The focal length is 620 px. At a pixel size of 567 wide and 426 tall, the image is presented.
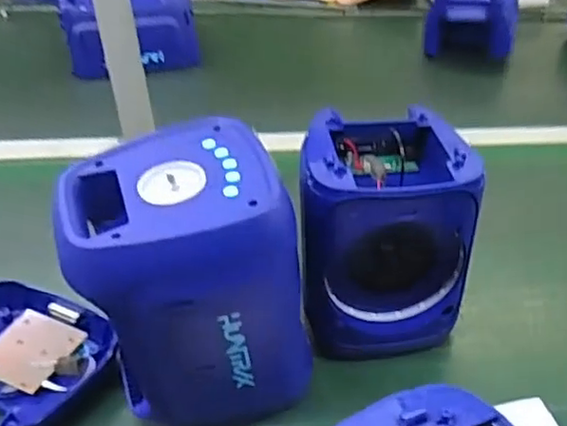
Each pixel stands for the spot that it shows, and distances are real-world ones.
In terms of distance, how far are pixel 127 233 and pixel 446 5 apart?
0.97m

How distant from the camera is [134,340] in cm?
50.7

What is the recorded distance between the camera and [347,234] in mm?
587

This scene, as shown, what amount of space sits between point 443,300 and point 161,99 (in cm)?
76.3

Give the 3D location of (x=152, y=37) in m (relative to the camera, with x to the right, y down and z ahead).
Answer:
(-0.224, -0.308, 1.192)

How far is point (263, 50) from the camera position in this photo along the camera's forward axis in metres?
1.32

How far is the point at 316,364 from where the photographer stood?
2.217 ft

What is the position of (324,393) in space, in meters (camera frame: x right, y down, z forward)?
(0.044, 0.192, 0.650)

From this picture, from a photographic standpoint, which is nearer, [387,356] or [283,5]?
[387,356]

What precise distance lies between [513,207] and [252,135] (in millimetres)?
1455

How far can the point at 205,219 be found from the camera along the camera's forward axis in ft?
1.59

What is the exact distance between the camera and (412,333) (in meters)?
0.65

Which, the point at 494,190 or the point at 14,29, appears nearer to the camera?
the point at 14,29

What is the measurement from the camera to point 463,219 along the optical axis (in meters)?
0.59

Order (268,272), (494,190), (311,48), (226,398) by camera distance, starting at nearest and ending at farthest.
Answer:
(268,272)
(226,398)
(311,48)
(494,190)

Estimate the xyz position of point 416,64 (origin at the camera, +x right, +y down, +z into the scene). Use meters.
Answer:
(0.293, -0.324, 1.353)

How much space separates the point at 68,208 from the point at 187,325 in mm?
124

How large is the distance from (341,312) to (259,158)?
0.673ft

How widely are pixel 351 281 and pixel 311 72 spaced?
79.2 centimetres

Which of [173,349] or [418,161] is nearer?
[173,349]

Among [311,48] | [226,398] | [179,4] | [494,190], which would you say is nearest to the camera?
[226,398]

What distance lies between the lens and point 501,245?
1851mm

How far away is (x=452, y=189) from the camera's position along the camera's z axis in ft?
1.82
